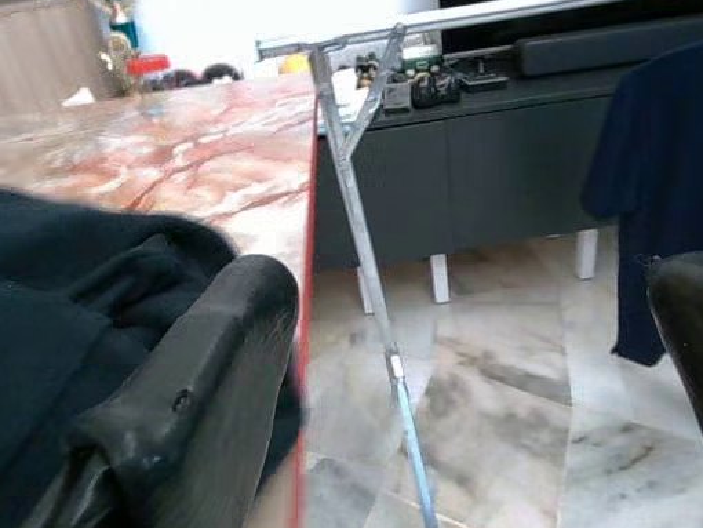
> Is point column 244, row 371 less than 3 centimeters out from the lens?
No
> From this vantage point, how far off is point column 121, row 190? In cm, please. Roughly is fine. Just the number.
43
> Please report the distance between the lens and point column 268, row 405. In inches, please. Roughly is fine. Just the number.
4
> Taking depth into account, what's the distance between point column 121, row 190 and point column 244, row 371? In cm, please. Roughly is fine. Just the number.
39
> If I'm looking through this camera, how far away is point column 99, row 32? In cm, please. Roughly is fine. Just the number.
141
